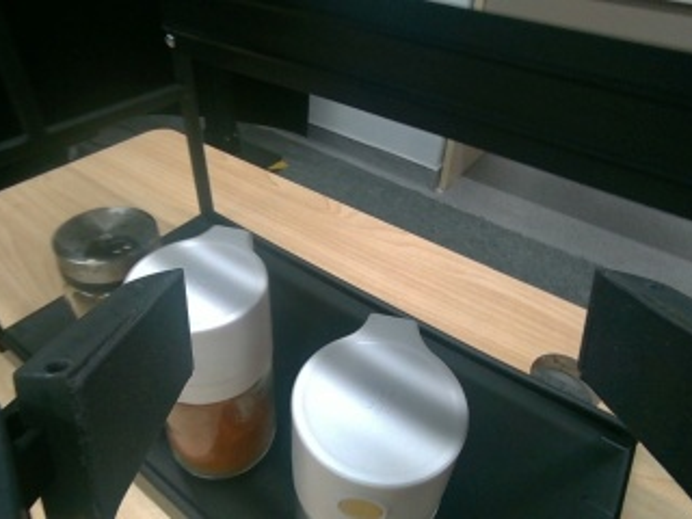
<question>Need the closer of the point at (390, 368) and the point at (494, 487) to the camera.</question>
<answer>The point at (390, 368)</answer>
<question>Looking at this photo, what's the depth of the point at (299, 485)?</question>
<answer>165 millimetres</answer>
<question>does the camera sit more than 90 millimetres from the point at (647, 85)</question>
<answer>Yes</answer>
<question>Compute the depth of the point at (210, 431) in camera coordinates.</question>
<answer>222 millimetres</answer>
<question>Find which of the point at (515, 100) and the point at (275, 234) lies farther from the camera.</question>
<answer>The point at (275, 234)</answer>
